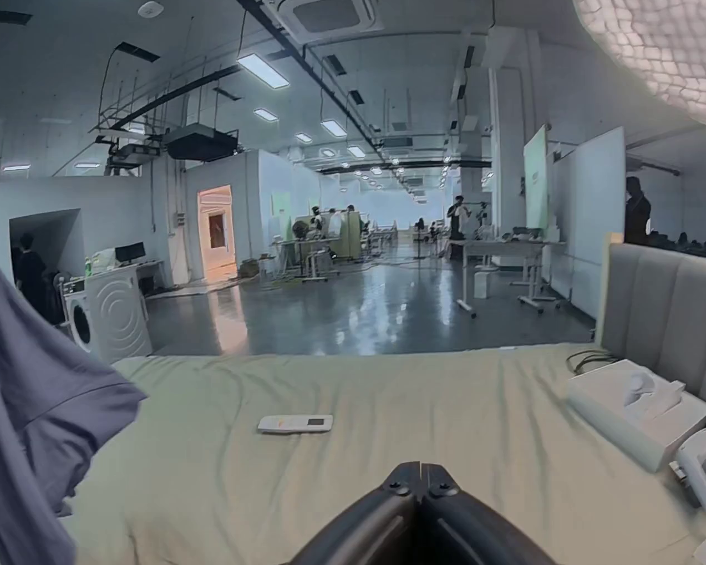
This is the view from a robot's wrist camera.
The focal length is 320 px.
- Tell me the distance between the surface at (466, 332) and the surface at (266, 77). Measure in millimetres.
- Roughly 4728 mm in a straight line.
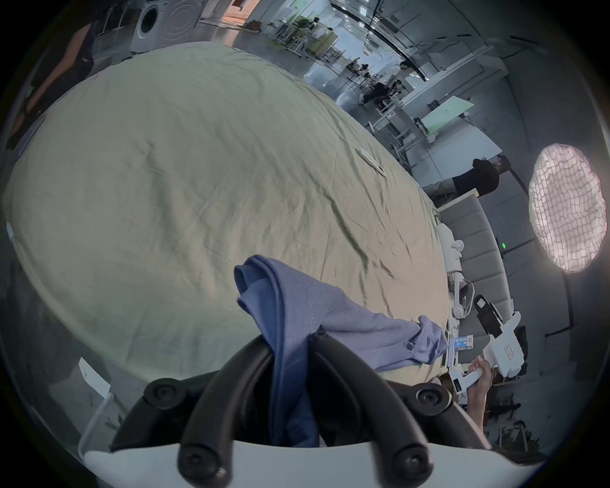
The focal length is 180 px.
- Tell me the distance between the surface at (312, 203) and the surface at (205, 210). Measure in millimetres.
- Roughly 199 mm in a straight line.
